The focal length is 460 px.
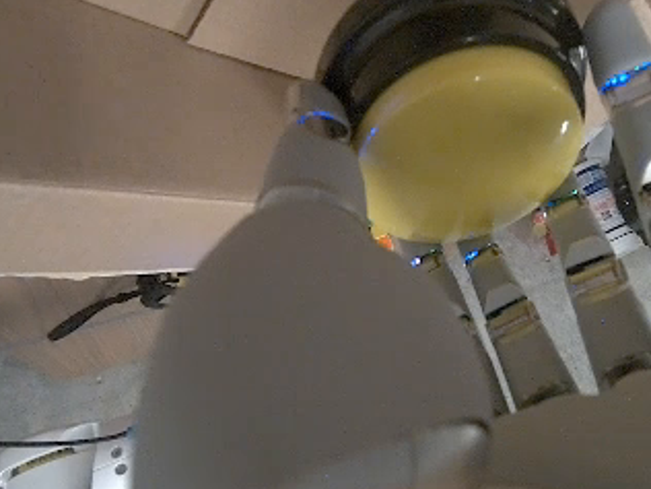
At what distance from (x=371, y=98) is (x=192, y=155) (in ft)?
0.539

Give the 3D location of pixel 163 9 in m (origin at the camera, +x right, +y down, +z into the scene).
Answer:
(-0.079, -0.112, 0.275)

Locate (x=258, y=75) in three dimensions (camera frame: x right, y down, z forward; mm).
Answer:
(-38, -98, 319)

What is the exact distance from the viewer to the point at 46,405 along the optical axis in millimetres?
941

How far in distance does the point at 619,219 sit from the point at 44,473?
3.188ft

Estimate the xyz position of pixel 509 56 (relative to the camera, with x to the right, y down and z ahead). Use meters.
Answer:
(0.043, -0.040, 0.102)

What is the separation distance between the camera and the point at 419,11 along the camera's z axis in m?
0.108

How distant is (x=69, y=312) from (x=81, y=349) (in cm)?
15.4

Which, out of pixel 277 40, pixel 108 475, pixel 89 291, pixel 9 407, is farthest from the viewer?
pixel 9 407

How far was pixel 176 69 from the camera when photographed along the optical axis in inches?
10.97

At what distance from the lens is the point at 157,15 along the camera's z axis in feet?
0.910

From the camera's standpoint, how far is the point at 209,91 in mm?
285

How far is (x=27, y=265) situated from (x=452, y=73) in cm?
25.1

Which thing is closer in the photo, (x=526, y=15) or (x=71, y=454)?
(x=526, y=15)

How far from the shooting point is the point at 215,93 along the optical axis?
28.8 centimetres

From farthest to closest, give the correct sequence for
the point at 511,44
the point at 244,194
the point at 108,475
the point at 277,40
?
the point at 108,475 → the point at 277,40 → the point at 244,194 → the point at 511,44

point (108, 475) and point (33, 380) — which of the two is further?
point (33, 380)

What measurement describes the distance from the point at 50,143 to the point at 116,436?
0.861 ft

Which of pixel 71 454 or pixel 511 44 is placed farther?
pixel 71 454

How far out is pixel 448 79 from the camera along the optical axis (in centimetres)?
10.3

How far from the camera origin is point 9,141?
0.694 feet

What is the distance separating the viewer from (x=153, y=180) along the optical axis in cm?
24.0
